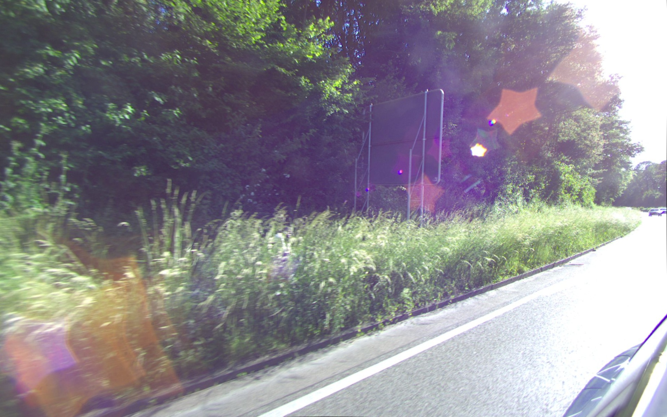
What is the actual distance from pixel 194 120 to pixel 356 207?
451 centimetres

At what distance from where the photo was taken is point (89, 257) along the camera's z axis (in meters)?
4.06

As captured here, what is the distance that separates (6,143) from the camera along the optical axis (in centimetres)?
490

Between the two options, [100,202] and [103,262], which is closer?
[103,262]

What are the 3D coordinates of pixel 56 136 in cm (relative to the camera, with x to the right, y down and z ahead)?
(-413, -99, 523)

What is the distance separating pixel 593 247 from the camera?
12.6 meters

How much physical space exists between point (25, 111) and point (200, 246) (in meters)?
3.15

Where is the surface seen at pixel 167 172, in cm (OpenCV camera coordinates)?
(-315, -61, 674)

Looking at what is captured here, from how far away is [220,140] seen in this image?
24.5 ft

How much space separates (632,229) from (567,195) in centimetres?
493

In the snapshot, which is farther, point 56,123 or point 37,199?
point 56,123

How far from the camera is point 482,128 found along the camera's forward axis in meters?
20.1

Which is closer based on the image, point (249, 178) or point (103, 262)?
point (103, 262)

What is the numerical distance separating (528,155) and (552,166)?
226 centimetres

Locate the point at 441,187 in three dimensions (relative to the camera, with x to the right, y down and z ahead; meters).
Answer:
(4.69, -0.69, 14.34)

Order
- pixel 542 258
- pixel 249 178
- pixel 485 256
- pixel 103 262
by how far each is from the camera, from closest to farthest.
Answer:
pixel 103 262 → pixel 485 256 → pixel 249 178 → pixel 542 258

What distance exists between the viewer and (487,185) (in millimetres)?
17109

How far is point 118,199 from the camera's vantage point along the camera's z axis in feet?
21.7

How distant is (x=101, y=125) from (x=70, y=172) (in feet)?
3.05

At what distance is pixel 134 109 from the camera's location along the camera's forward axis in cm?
597

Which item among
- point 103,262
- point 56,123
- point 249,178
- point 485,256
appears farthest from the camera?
point 249,178

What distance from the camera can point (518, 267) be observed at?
7644 millimetres

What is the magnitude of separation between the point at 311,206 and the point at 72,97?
4.92 metres
